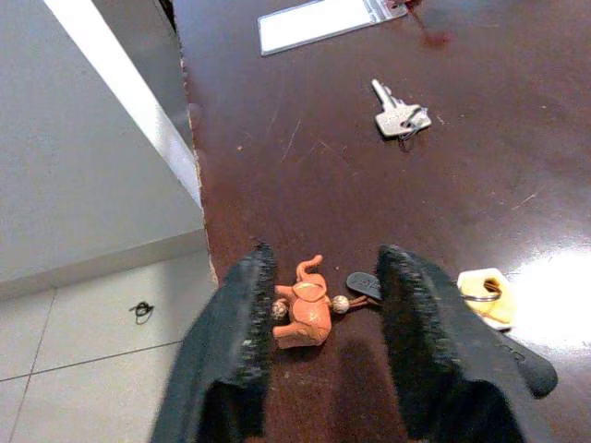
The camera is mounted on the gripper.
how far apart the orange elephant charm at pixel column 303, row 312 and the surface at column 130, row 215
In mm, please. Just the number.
804

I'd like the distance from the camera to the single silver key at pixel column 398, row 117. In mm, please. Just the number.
195

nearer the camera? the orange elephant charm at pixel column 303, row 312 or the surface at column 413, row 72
orange elephant charm at pixel column 303, row 312

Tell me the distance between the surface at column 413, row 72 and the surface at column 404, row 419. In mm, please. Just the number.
189

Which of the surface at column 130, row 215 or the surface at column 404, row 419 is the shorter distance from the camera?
surface at column 404, row 419

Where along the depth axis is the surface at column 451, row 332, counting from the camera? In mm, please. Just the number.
73

